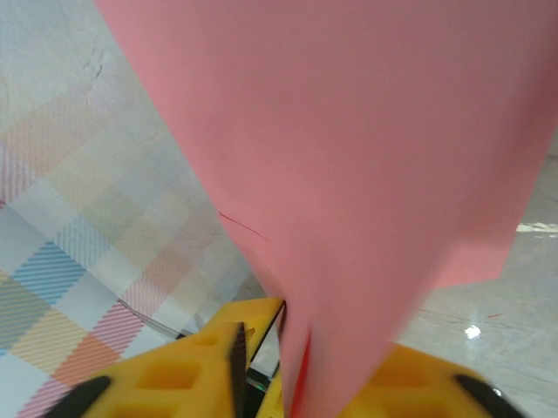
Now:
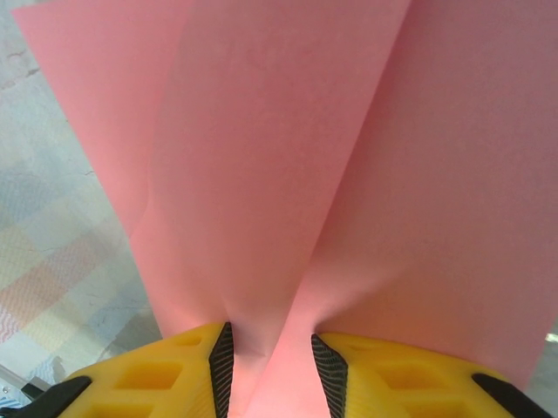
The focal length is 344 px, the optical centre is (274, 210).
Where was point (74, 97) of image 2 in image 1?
[146, 74]
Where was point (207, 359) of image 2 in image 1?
on the gripper
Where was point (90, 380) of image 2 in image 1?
on the gripper
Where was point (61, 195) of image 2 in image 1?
[157, 149]
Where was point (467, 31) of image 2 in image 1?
out of view
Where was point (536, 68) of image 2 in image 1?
out of view
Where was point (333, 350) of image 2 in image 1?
on the gripper
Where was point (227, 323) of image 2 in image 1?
on the gripper
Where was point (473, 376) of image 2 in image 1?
on the gripper
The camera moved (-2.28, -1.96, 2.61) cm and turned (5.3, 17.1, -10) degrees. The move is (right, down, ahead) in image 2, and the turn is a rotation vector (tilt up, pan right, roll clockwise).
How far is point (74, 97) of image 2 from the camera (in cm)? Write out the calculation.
Same point in image 1: (146, 74)
Lens distortion: small
Without the rotation = (146, 74) rotated by (-5.3, -17.1, 10) degrees = (47, 59)
Disparity in y = 59 − 97 = -38 px
Pixels from centre = 59 − 210 = -151 px
Depth = (focal length × move down − pixels from centre × move ahead) ÷ disparity = (344 × (-1.96) − (-151) × 2.61) ÷ (-38) = (-674.24 − (-394.11)) ÷ (-38) = -280.13 ÷ (-38) = 7.4 cm
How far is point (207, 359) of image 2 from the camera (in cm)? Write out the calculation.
Same point in image 1: it moves with the camera, so can't triangulate
Depth by eye ≈ 7.0 cm
